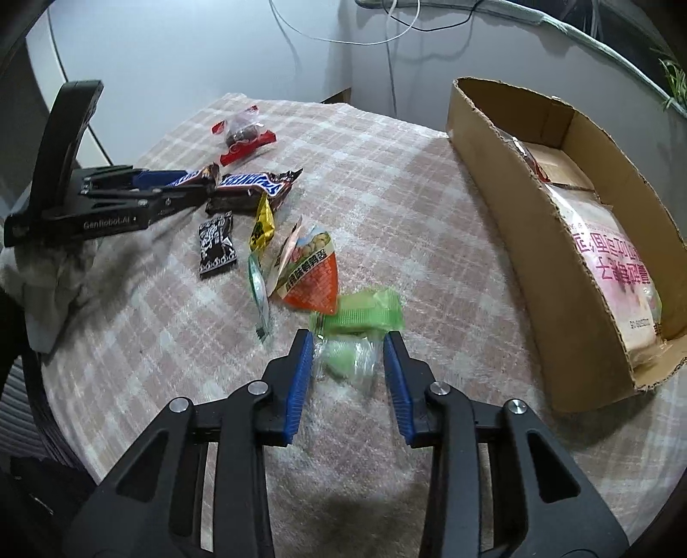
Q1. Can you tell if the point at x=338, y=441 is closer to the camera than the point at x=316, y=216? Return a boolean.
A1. True

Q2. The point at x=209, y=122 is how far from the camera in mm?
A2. 286

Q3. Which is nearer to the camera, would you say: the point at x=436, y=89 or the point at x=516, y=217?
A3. point at x=516, y=217

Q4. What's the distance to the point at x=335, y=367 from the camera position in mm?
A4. 118

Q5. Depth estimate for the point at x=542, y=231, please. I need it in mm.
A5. 97

